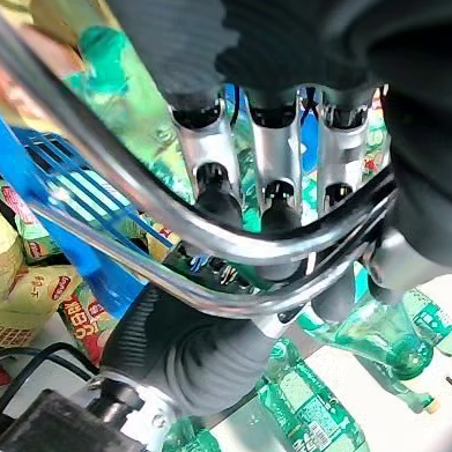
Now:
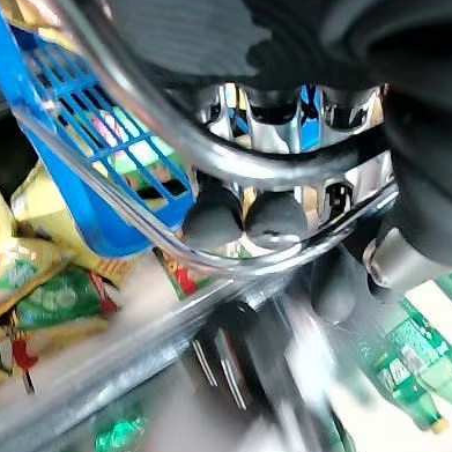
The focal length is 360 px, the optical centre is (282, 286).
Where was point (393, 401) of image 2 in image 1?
out of view
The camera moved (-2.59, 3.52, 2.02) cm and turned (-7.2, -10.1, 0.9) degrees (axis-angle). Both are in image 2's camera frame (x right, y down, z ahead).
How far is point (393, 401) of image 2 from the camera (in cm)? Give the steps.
Same point in image 1: out of view, so can't triangulate
Estimated depth ~ 52.3 cm
